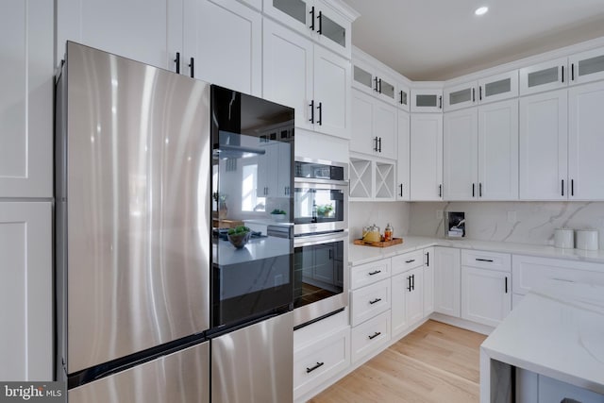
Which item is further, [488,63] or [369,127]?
[488,63]

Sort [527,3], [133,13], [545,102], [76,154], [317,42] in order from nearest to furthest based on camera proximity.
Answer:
[76,154], [133,13], [317,42], [527,3], [545,102]

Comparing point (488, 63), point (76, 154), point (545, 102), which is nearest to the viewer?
point (76, 154)

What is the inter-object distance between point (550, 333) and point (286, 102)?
1.65m

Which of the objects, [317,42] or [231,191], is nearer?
[231,191]

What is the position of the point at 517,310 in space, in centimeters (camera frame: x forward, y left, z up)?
(129, -94, -48)

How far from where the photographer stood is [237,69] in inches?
61.9

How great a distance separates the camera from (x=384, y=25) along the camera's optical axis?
274 cm

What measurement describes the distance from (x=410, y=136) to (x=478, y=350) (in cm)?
233

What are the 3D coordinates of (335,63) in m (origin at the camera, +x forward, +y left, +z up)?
(2.15, -0.24, 1.00)

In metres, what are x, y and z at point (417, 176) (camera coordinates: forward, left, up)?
(3.56, -1.39, 0.30)

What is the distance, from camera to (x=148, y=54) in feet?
4.19

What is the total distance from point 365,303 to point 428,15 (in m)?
2.54

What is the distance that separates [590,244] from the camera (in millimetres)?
2795

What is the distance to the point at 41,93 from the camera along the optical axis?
3.46 feet

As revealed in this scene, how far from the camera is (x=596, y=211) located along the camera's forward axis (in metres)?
2.92

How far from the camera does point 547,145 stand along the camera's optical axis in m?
2.90

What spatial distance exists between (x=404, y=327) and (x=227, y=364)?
7.22 ft

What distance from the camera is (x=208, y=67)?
1.46 metres

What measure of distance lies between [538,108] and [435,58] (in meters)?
1.18

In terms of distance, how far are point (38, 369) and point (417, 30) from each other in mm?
3496

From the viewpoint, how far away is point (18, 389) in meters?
0.98

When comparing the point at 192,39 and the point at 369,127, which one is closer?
the point at 192,39
